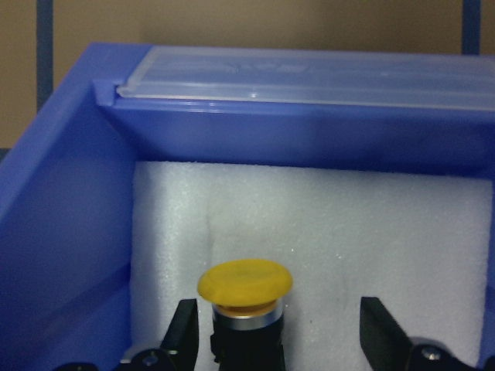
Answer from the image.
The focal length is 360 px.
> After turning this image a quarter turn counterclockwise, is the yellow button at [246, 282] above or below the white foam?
below
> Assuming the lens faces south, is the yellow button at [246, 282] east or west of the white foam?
east
